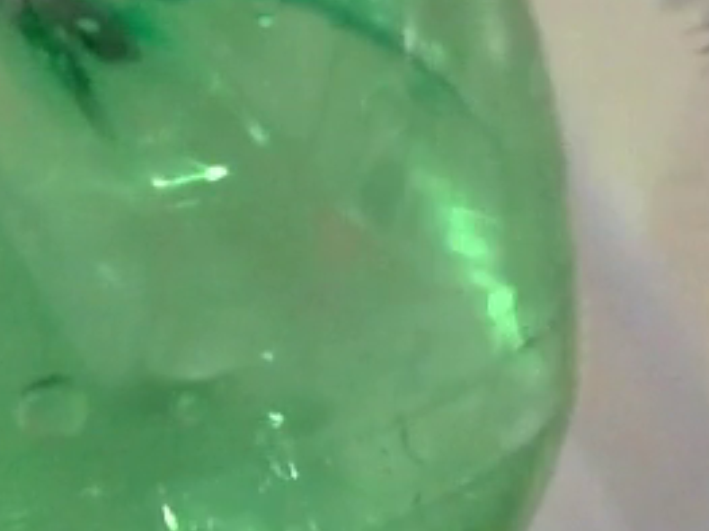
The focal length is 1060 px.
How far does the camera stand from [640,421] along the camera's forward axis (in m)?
0.180

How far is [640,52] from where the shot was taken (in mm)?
93

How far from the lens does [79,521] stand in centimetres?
5.9

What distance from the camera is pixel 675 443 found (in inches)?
7.25

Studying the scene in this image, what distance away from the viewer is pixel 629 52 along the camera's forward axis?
92mm

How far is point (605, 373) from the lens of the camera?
0.570 ft

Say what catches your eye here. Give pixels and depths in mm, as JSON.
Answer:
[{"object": "green bottle", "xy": [39, 419], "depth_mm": 59}]

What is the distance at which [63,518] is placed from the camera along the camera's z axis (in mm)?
59
